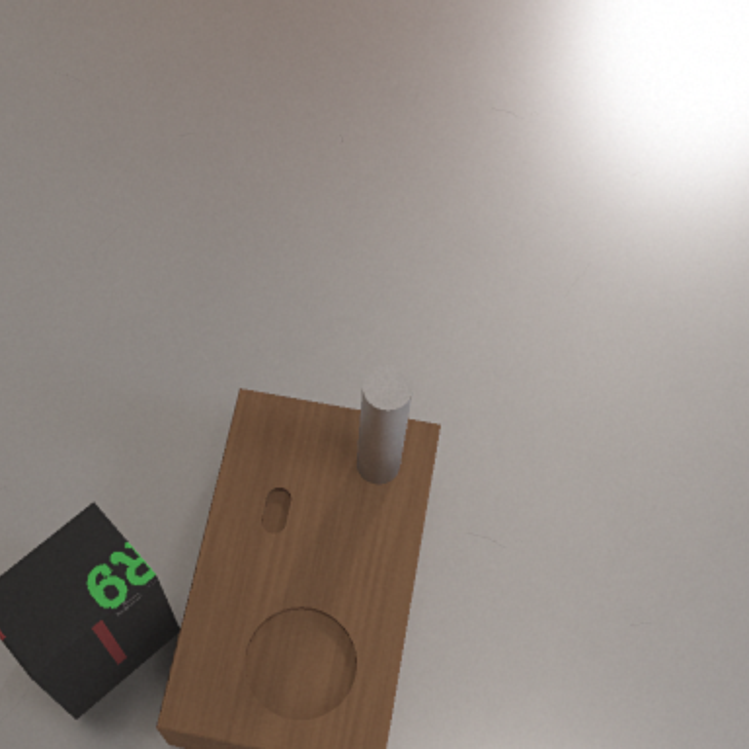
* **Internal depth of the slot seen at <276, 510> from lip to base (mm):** 3
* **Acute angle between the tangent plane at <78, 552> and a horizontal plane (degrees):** 0
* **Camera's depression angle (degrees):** 65
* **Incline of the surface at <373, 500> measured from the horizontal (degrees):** 0
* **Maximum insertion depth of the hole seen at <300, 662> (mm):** 3
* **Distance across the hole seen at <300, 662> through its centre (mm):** 31
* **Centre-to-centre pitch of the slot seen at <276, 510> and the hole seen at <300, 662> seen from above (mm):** 44
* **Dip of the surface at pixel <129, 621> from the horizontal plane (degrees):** 90
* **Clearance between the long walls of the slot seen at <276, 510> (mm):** 7
